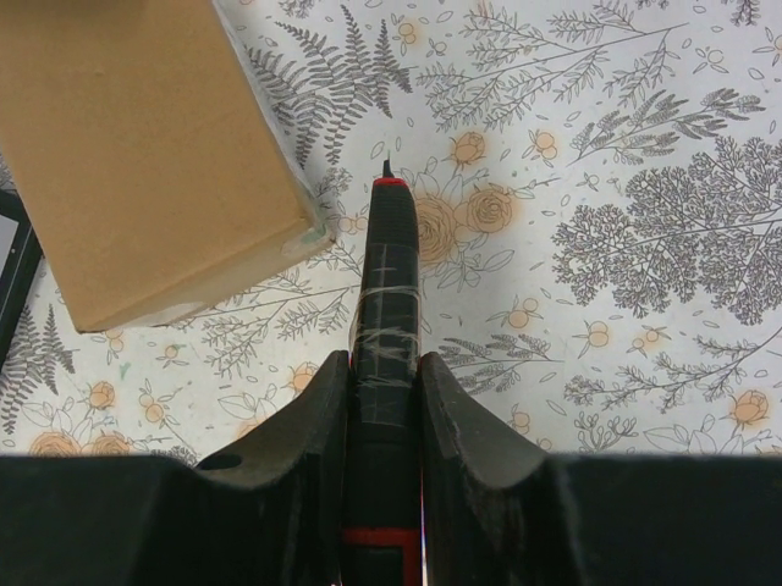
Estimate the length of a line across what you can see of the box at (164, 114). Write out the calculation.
Physical size ≈ 11.6 cm
Opposite edges: (15, 178), (251, 78)
Apparent size = √((251 - 15)² + (178 - 78)²) = 256 px
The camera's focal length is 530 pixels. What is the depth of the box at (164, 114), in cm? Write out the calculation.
Depth = focal length × physical size / apparent size = 530 × 11.6 / 256 = 24.0 cm
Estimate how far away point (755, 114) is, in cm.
29.9
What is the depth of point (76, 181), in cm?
23.5
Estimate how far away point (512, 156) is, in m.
0.316
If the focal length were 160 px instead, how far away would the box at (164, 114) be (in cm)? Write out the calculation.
Depth = focal length × physical size / apparent size = 160 × 11.6 / 256 = 7.2 cm
